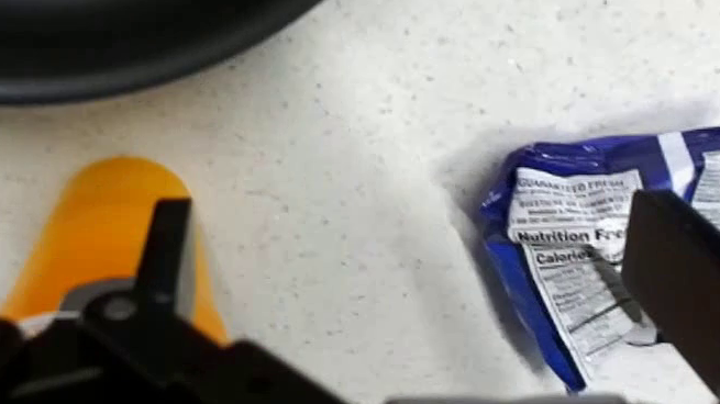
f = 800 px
1. The point at <80, 381> vs the point at <283, 144>, which is nearer the lens?
The point at <80, 381>.
2. What distance separates the orange cup from the camera?
About 25.8 centimeters.
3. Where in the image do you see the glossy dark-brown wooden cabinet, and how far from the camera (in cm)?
Not in view.
4. Point to a blue snack bag, then give the depth in cm.
<572, 205>, 31.5 centimeters
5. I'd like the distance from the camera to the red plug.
No red plug in this image.
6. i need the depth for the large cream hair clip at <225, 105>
Large cream hair clip not visible.
7. Please compute the straight-line distance between the point at <483, 188> and the point at <428, 204>.
About 2.5 centimeters.
